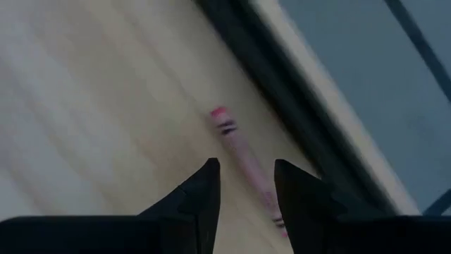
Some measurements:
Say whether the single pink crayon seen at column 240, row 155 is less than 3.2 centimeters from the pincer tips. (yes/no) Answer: Yes
